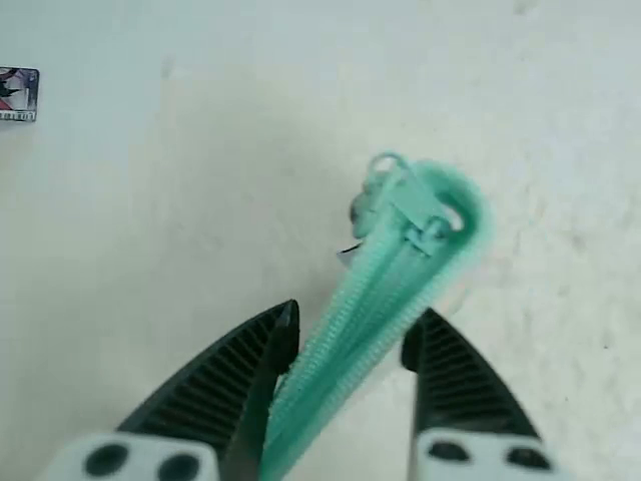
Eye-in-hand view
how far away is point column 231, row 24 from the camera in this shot about 0.359m
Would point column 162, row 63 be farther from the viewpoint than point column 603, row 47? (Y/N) Y
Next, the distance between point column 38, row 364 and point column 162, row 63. about 0.258m
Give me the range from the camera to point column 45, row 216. about 0.371m
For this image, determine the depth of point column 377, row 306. about 0.124m
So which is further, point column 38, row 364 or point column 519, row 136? point column 38, row 364
